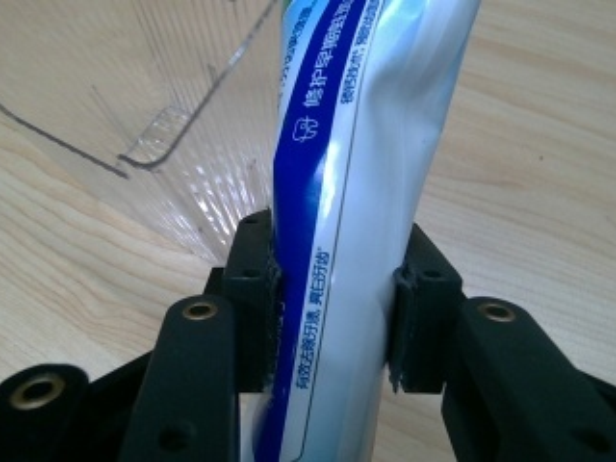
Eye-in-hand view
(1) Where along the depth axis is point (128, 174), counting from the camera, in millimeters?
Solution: The camera is 142mm from point (128, 174).
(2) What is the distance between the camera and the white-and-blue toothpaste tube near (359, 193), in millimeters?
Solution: Its depth is about 78mm.
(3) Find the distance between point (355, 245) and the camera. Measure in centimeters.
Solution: Its depth is about 7.9cm.
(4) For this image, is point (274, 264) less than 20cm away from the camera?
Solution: yes
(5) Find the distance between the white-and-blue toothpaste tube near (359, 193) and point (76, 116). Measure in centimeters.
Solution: The distance is about 19.2cm.
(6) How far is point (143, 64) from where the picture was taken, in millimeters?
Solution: It's about 236mm away.
